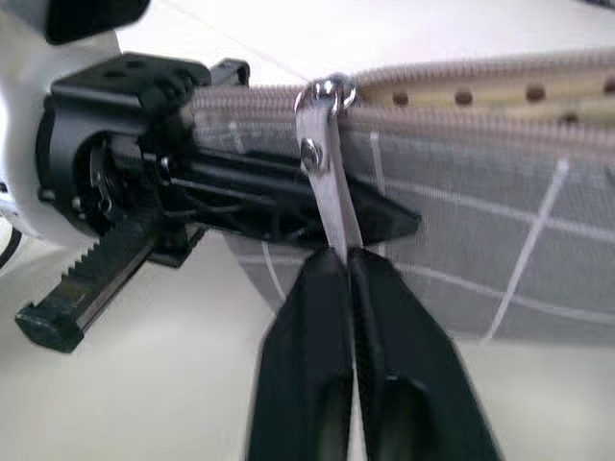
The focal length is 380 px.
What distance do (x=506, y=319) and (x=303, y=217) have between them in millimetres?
70

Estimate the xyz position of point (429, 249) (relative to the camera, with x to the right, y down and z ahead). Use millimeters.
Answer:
(36, 5, 108)

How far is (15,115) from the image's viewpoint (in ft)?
0.350

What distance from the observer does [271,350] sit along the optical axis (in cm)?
6.4

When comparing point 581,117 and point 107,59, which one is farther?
point 107,59

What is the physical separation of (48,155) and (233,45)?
28.8 cm

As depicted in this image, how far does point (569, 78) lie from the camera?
0.272ft

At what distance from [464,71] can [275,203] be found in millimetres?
56

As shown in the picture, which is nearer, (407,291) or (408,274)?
(407,291)

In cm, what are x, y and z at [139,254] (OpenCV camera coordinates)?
(-4.7, 0.7, 10.9)

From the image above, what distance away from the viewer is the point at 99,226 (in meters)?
0.121

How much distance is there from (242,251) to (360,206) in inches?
1.90

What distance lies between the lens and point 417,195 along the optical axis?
0.096 metres

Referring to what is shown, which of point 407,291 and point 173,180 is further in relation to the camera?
point 173,180

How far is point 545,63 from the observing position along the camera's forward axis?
0.083 meters

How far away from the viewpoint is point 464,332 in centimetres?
12.2

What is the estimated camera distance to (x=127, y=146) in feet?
0.344

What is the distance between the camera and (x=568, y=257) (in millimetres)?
95

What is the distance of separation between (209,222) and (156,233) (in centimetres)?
1.7

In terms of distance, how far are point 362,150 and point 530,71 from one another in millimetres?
41

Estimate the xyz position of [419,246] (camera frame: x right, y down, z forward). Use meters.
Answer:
(0.033, 0.005, 0.108)
